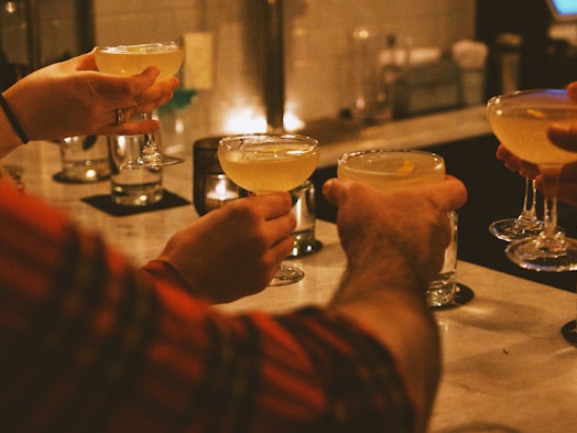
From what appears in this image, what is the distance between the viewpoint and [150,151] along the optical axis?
2.08 m

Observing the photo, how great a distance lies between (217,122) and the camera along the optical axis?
405 cm

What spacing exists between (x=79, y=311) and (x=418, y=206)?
53 cm

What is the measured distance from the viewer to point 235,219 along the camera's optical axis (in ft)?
4.23

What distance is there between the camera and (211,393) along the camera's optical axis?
73cm

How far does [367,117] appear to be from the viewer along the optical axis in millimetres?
4206

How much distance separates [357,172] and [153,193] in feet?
3.49

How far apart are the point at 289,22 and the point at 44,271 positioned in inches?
139

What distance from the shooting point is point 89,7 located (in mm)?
3456

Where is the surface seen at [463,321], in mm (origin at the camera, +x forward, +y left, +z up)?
(1637, -282, -168)

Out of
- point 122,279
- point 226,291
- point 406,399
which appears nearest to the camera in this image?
point 122,279

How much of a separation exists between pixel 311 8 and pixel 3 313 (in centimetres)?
363

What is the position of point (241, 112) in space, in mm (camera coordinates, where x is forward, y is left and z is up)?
(4130, 192, 425)

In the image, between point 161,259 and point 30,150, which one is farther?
point 30,150

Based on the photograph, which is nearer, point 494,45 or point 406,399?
point 406,399

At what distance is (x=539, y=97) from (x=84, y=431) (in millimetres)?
994

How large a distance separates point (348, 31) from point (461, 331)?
2894mm

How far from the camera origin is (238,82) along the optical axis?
4.09m

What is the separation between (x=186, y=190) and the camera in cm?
256

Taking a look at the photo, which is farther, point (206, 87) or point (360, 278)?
point (206, 87)

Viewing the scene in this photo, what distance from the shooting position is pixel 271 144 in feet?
5.49

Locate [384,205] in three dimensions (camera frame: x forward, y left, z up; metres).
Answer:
(1.12, -0.11, 0.01)

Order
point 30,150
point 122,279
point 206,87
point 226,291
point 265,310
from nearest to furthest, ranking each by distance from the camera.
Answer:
point 122,279 < point 226,291 < point 265,310 < point 30,150 < point 206,87
